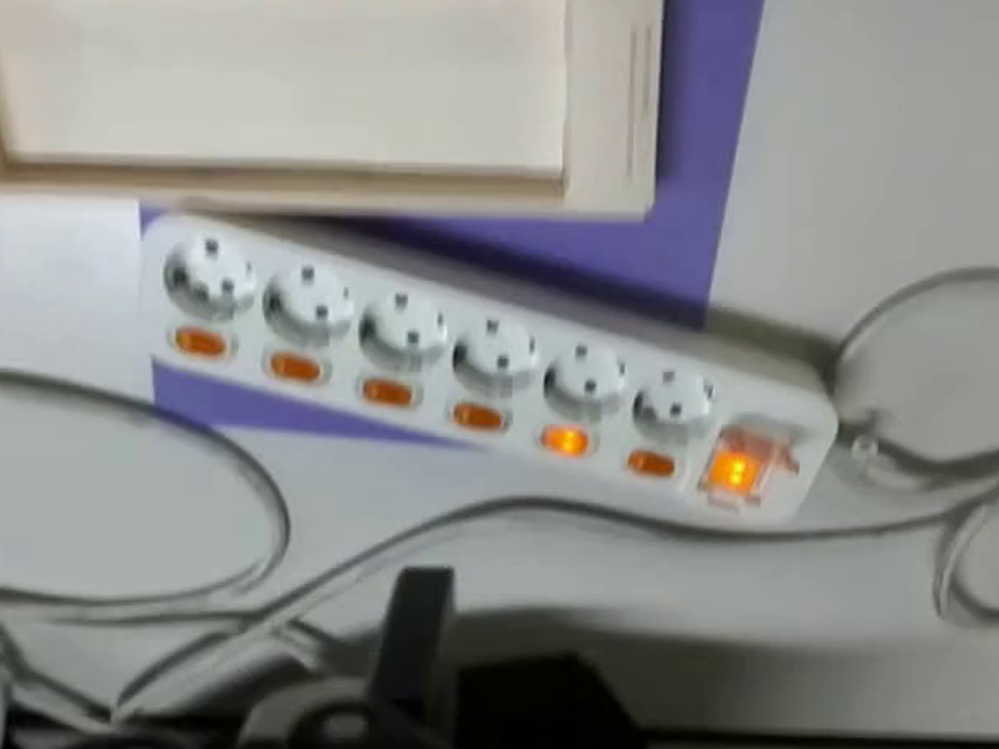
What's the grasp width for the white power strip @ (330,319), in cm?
7.7 centimeters
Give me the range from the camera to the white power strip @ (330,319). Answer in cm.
53.5 centimeters
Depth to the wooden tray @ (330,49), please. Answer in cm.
49.4 centimeters
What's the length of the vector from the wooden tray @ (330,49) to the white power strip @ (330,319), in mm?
114 millimeters
